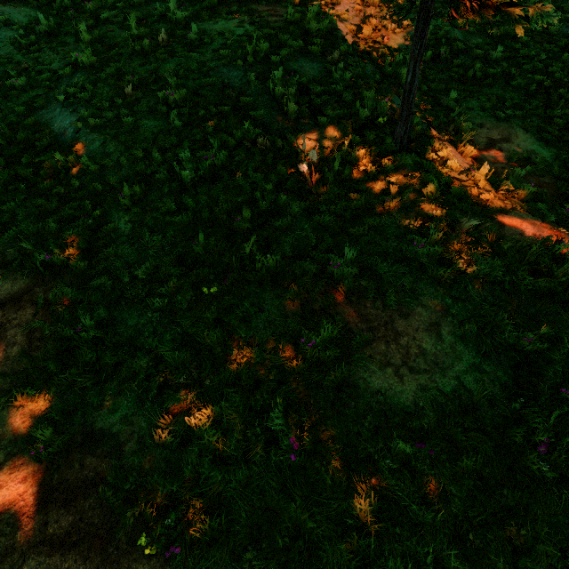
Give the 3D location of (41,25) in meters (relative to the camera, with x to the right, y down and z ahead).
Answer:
(-6.89, -7.34, 8.06)

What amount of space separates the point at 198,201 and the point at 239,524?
4252mm

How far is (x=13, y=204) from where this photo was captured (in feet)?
17.4

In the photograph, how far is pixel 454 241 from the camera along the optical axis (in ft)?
12.7

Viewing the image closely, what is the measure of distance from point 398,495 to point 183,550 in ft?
6.53

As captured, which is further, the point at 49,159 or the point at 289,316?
the point at 49,159

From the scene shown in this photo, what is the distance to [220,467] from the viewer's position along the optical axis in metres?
2.86

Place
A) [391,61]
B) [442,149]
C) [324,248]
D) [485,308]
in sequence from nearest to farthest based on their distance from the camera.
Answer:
[485,308] < [324,248] < [442,149] < [391,61]

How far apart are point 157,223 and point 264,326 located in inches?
95.3

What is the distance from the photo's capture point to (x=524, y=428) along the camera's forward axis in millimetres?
2699

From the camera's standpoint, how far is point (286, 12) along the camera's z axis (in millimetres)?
7031

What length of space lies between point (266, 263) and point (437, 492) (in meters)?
3.00

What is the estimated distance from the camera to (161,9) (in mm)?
7820

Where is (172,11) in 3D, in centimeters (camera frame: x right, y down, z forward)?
(-294, -714, 743)

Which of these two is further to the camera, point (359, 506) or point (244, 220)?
point (244, 220)

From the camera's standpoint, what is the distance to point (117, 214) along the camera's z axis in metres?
4.68

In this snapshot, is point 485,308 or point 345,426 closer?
point 345,426

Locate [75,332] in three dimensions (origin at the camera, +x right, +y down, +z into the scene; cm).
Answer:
(-287, 65, 391)

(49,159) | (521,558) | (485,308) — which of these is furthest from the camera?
(49,159)

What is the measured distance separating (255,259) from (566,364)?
3.86 metres

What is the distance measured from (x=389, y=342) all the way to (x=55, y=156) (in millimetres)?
6551

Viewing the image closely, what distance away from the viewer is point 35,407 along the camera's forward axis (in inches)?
134

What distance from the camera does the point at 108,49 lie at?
23.3 ft
